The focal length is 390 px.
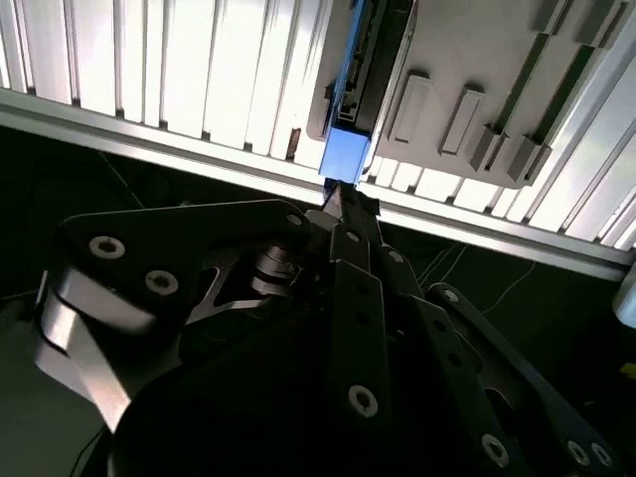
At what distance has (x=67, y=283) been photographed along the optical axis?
0.227 ft

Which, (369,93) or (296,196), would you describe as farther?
(296,196)

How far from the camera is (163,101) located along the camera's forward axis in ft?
1.144

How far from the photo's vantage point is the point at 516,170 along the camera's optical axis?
33.6 cm

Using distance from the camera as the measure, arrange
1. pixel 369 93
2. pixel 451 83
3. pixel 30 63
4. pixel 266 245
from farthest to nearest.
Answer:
pixel 30 63 > pixel 451 83 > pixel 369 93 > pixel 266 245

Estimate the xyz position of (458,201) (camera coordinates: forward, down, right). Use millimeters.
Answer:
(379, -34, 137)

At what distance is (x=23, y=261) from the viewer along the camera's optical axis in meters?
1.521

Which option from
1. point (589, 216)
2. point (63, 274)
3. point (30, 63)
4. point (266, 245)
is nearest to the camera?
point (63, 274)

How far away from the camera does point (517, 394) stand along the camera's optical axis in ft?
0.317

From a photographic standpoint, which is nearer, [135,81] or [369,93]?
[369,93]

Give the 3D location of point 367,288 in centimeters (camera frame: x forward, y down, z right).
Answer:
(9.6, 1.3, 1.2)

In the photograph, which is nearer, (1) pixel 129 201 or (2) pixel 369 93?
(2) pixel 369 93

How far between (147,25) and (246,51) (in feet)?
0.269

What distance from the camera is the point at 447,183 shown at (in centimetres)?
37.0

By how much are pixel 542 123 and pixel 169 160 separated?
0.333 meters

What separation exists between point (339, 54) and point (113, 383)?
30.4cm

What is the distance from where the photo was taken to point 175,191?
1.311m

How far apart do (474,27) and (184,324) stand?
0.315m

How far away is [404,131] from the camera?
1.088 ft

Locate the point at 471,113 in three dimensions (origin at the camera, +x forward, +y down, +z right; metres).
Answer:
(0.320, -0.100, 0.127)

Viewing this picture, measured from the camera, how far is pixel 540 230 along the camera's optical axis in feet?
1.282

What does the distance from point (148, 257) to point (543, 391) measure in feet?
0.314

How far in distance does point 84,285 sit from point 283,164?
1.029ft
